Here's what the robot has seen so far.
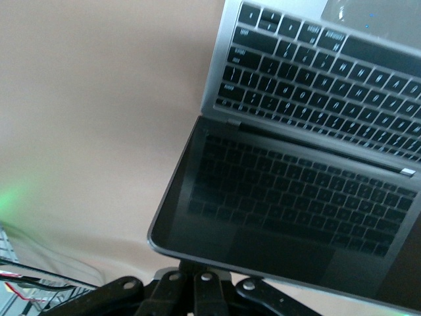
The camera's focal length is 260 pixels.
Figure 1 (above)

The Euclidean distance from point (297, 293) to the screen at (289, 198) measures 37.9 centimeters.
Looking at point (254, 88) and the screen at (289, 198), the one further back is point (254, 88).
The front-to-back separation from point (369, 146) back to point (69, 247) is 20.8 centimeters.
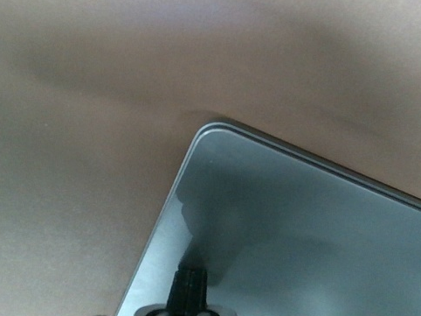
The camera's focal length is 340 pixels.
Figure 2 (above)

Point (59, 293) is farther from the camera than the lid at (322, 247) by 3.1 centimeters.
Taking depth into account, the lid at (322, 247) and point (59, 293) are 14.5 centimeters apart.
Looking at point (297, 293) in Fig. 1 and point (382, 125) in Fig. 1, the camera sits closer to point (382, 125) in Fig. 1.
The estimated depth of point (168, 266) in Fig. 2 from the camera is 16.8 centimeters.
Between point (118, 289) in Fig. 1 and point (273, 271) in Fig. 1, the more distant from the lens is point (273, 271) in Fig. 1.
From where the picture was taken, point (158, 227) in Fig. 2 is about 15.7 centimeters away.
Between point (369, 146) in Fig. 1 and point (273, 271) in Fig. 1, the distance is 21.5 centimeters.
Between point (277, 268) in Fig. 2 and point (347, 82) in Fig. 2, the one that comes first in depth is point (347, 82) in Fig. 2.
